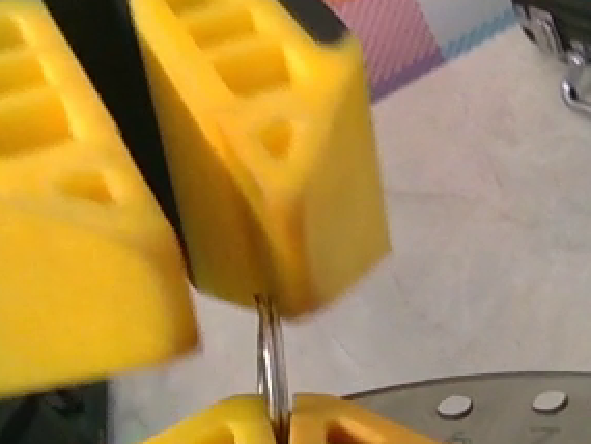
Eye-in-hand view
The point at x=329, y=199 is 11.7 inches above the tabletop.
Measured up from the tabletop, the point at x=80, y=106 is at 12.4 inches.
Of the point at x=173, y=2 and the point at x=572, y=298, the point at x=572, y=298 is lower.
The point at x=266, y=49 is 12.0 inches above the tabletop.
